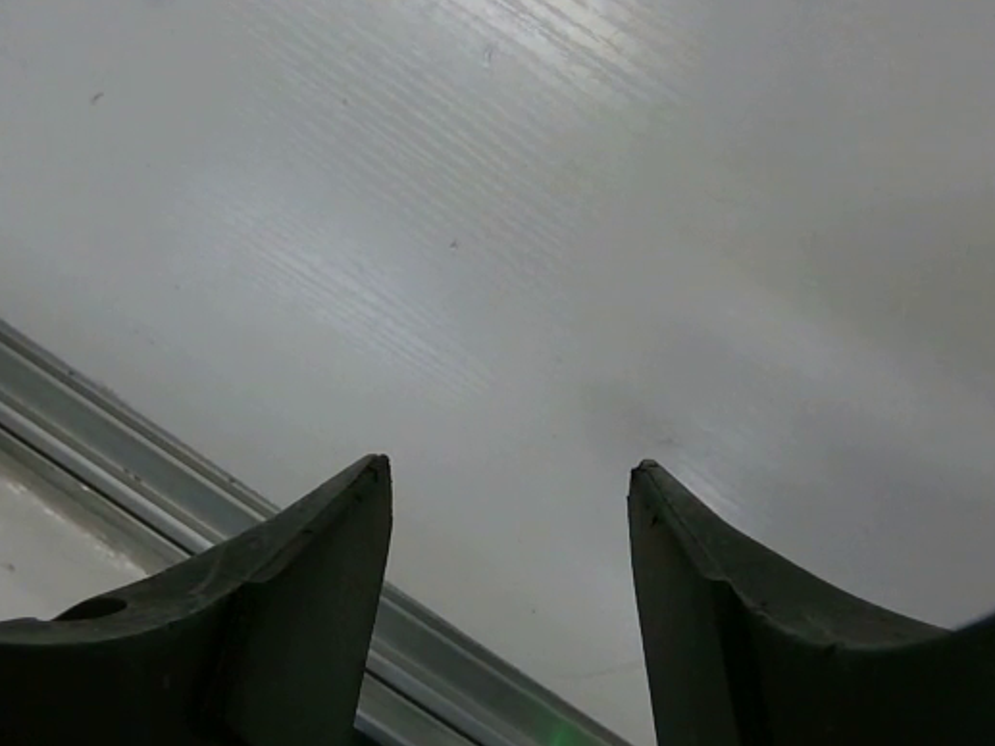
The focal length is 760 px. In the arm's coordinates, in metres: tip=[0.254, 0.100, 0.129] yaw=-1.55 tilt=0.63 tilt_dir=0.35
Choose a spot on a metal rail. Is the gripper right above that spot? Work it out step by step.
Metal rail: at (445, 700)
Spot straight below the gripper: (600, 341)
Offset right in the image ≈ -0.068 m
Offset up in the image ≈ -0.170 m
Image right, in the arm's axes = (cos(yaw), sin(yaw)) = (cos(-1.55), sin(-1.55)) = (0.021, -1.000)
Image up, in the arm's axes = (-sin(yaw), cos(yaw)) = (1.000, 0.021)
Move = offset right × image right + offset up × image up = -0.068 × (0.021, -1.000) + (-0.170) × (1.000, 0.021) = (-0.171, 0.064) m
Target = tip + move = (0.254, 0.100) + (-0.171, 0.064) = (0.083, 0.164) m
Distance to move = √((-0.171)² + 0.064²) = 0.183 m
Lined up (within 0.02 m)? 0.183 ≥ 0.02, so no
